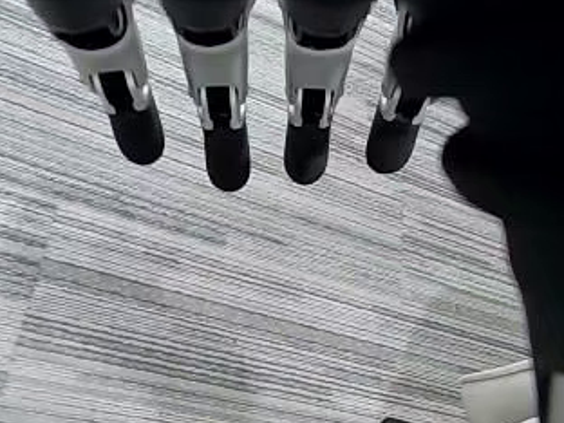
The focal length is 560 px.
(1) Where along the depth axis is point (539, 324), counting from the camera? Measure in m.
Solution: That's 0.067 meters.
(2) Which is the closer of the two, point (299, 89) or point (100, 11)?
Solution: Pretty sure it's point (100, 11).
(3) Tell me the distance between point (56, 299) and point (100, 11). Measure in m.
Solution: Estimated: 0.485 meters.
